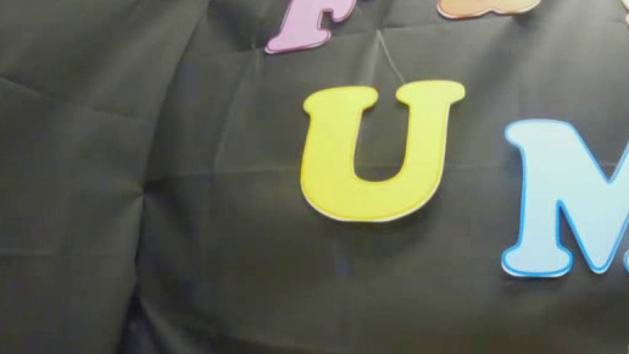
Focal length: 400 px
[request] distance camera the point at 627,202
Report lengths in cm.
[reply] Approximately 53.8cm
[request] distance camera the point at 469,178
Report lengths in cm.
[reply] Approximately 69.3cm
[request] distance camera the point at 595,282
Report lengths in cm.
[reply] Approximately 52.9cm
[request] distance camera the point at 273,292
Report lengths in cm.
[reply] Approximately 82.7cm
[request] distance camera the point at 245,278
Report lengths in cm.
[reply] Approximately 86.9cm
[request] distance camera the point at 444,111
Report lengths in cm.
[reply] Approximately 75.0cm
